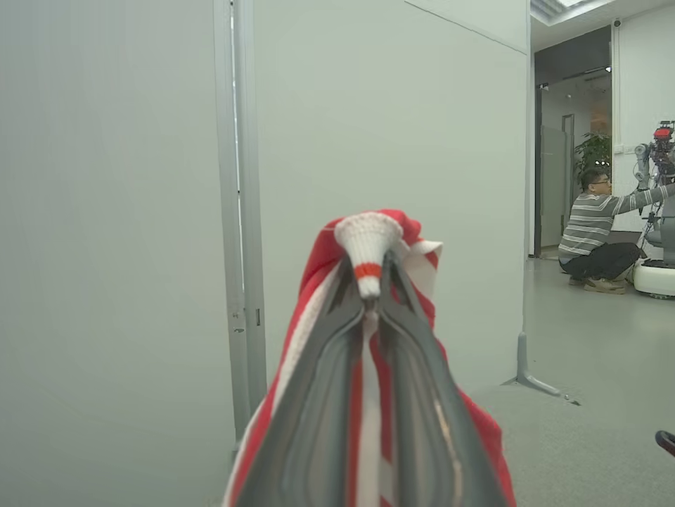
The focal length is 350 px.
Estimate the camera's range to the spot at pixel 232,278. The spot at pixel 232,278 sits about 23.7 in away.
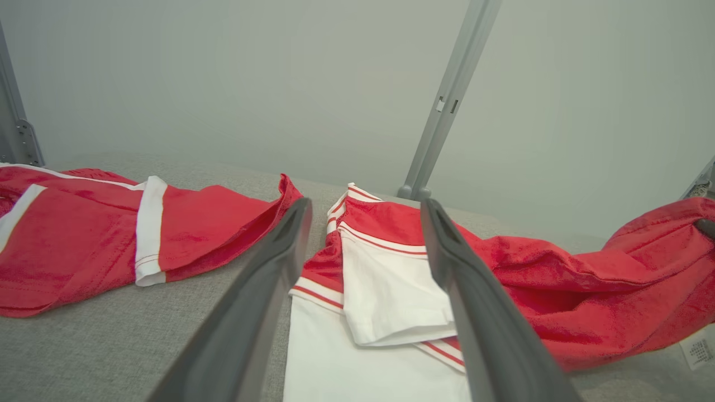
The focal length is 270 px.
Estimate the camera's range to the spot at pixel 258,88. The spot at pixel 258,88 sits about 22.1 in away.
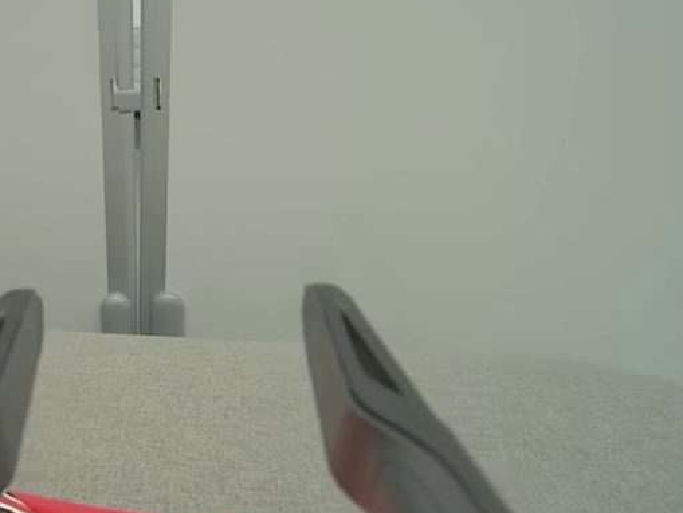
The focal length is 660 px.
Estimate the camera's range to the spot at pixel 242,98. The spot at pixel 242,98 sits about 24.1 in away.
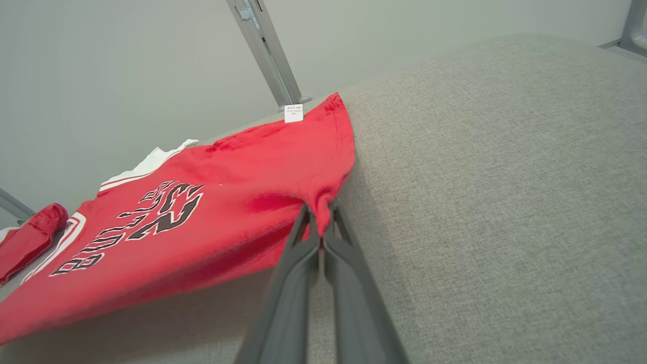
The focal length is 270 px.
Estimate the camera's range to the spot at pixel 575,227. The spot at pixel 575,227 sits about 7.0 in away.
